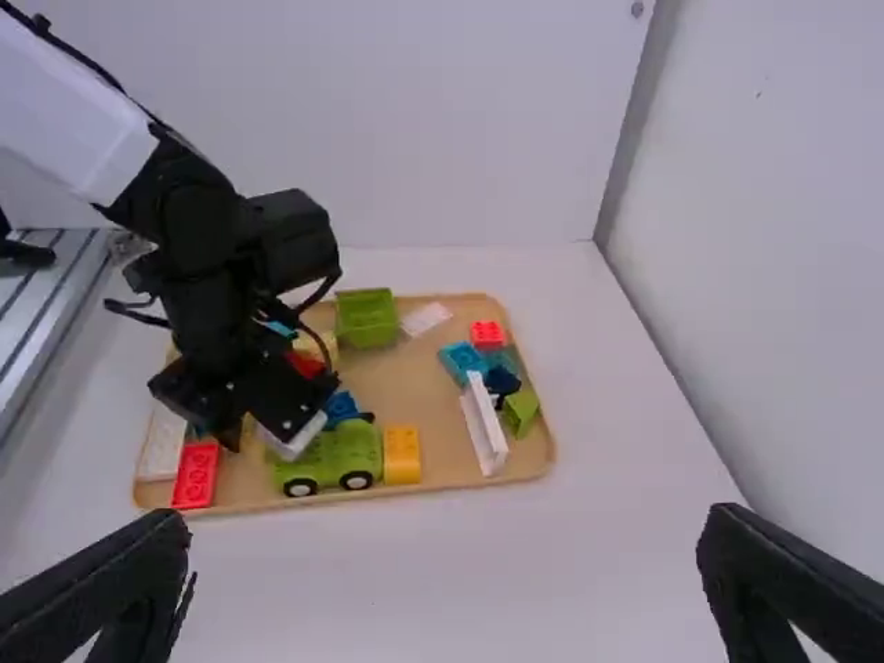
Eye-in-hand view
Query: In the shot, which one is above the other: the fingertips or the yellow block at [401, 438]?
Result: The yellow block at [401, 438] appears above the fingertips in the shot.
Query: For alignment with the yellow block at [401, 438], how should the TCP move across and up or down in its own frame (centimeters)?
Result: Aligning the claw with the yellow block at [401, 438] in gripper coordinates takes 4.1 centimeters left and 22.9 centimeters down.
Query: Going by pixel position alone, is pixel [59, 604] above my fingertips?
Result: No.
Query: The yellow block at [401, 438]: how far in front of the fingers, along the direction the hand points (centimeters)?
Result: It's 33.9 centimeters.
